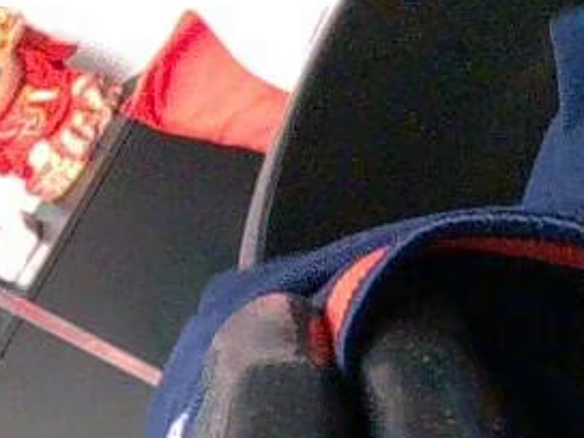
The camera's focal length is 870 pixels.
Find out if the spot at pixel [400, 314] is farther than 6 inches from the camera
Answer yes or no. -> No.
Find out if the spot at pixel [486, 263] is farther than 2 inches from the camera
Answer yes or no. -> Yes.
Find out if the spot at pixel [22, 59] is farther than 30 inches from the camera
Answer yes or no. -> Yes.
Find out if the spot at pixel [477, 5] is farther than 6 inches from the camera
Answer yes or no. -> Yes.
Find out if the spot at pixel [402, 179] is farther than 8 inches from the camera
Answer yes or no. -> Yes.
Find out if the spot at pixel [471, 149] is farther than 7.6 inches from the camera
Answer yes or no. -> Yes.
